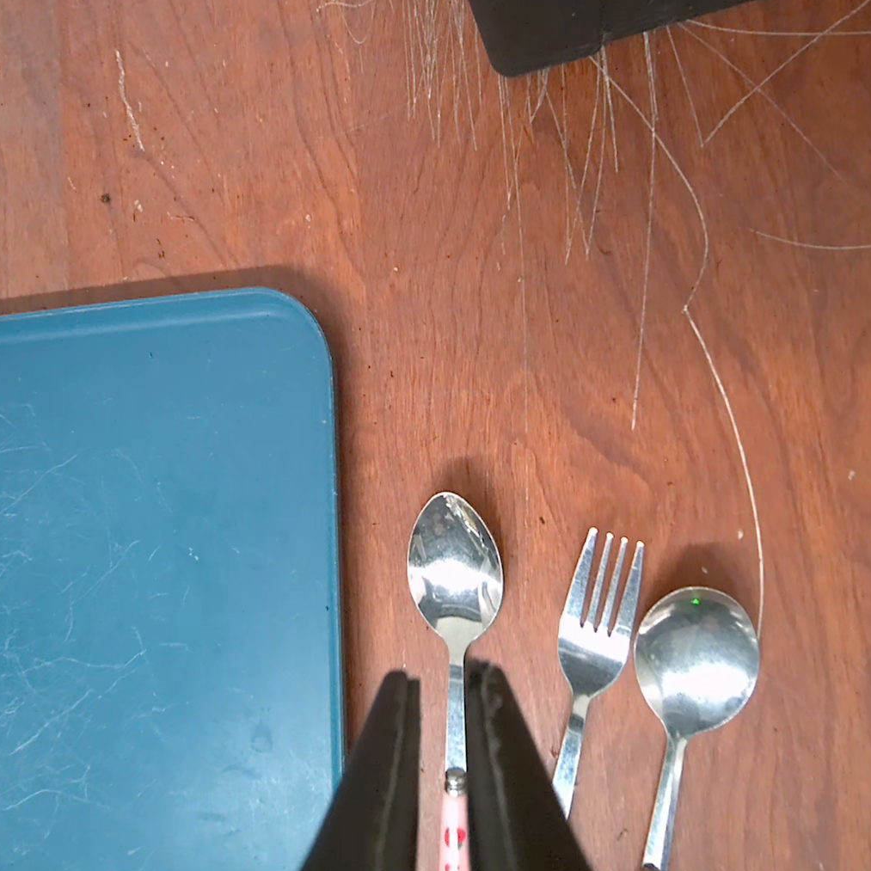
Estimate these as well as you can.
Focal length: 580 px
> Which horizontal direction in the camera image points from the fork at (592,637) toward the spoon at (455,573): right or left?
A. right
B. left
B. left
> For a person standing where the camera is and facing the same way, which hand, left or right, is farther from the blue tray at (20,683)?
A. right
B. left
A. right
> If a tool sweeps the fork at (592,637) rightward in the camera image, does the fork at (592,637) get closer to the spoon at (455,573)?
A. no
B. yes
A. no
